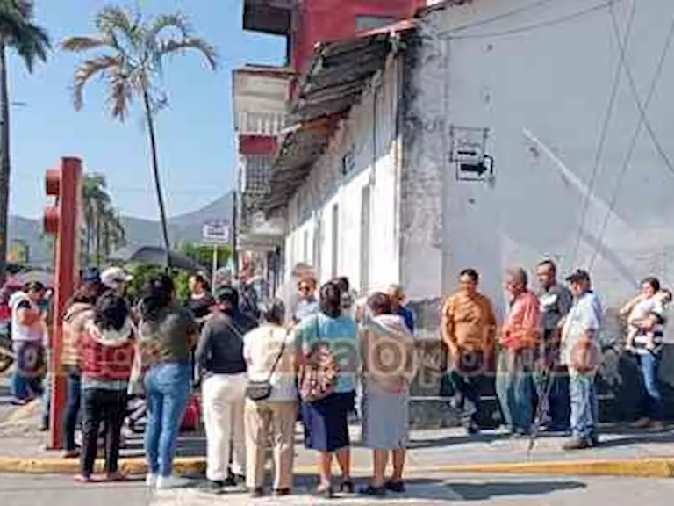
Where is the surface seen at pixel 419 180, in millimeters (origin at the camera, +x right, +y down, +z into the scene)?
(899, -785, 12004)

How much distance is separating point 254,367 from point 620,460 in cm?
365

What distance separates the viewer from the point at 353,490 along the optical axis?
902 centimetres

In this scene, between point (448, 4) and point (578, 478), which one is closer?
point (578, 478)

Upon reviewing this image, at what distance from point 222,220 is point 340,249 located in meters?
12.7

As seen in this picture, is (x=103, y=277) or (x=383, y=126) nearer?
(x=103, y=277)

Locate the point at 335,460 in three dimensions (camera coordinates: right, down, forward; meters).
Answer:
(-0.01, 1.80, 9.63)

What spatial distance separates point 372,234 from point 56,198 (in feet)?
14.4

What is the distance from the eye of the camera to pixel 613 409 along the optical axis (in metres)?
12.3

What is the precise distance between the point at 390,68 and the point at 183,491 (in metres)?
5.71

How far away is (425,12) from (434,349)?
3.67 meters

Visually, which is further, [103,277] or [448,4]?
[448,4]

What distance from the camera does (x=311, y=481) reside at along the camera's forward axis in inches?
374

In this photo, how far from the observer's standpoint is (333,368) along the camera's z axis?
28.6 feet

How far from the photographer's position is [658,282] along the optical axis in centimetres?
1212

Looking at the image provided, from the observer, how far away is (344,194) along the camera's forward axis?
16.4 meters

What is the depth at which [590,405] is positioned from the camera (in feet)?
35.0

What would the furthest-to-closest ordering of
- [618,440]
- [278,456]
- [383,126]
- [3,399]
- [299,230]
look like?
[299,230], [3,399], [383,126], [618,440], [278,456]

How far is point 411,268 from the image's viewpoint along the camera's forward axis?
11938 mm

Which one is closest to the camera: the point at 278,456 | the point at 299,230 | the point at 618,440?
the point at 278,456

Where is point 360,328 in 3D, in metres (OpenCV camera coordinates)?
(0.19, 0.63, 9.14)

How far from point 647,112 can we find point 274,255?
2680 cm

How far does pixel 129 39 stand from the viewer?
26.9 m
